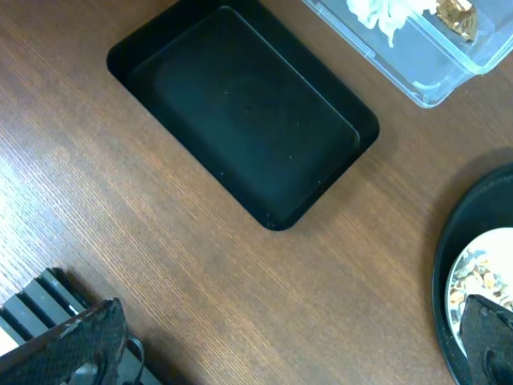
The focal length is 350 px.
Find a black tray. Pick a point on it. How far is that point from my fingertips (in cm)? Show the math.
Where the fingertips would meet: pixel (293, 316), depth ≈ 9.5 cm
Black tray: pixel (264, 116), depth ≈ 42.1 cm
Ahead = object depth − fingertip depth = 42.1 − 9.5 = 32.6 cm
Right of the fingertips ≈ -3.8 cm
Down from the fingertips ≈ -12.7 cm
Straight-line distance = √(ahead² + right² + down²) = √(32.6² + (-3.8)² + (-12.7)²) = 35.2 cm
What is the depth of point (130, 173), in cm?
37.9
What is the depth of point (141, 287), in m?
0.360
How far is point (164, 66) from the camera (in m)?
0.409
